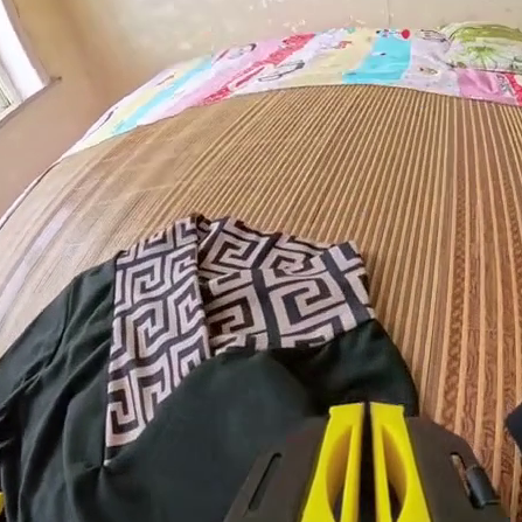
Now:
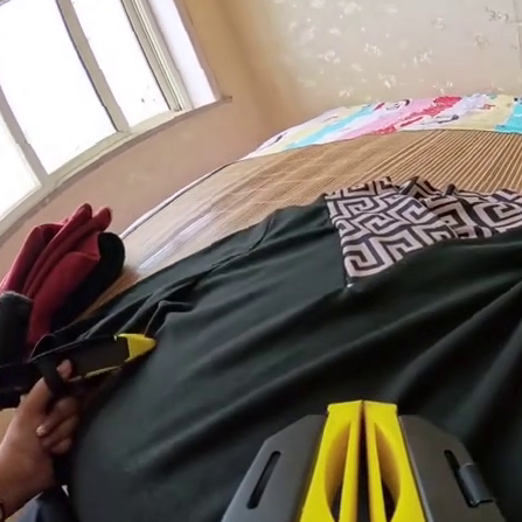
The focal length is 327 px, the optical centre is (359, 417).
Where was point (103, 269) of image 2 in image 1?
out of view
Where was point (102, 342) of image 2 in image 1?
out of view
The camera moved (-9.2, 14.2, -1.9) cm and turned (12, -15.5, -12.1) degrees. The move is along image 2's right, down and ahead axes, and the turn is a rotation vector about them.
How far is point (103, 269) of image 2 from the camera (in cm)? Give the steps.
In image 1: out of view, so can't triangulate
Depth ~ 47.8 cm
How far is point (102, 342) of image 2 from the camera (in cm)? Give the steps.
In image 1: out of view, so can't triangulate
Depth ~ 26.9 cm
